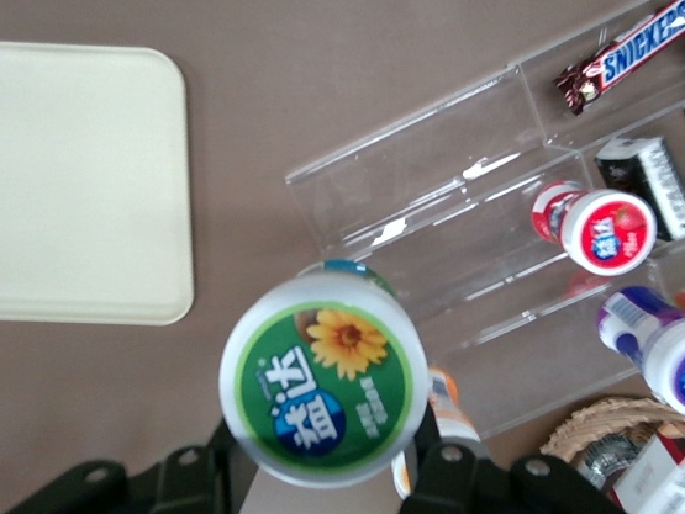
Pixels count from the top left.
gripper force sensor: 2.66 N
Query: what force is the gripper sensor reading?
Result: The gripper force sensor reads 2.66 N.
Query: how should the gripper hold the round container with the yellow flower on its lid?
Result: by its sides, gentle even squeeze
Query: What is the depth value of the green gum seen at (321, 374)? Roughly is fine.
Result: Roughly 12 cm.
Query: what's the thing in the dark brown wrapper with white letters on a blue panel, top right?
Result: It's a Snickers chocolate bar.
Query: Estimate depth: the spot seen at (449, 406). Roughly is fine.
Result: 30 cm, roughly.
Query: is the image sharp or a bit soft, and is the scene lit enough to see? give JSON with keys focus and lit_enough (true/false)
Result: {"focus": "a bit soft", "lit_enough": true}
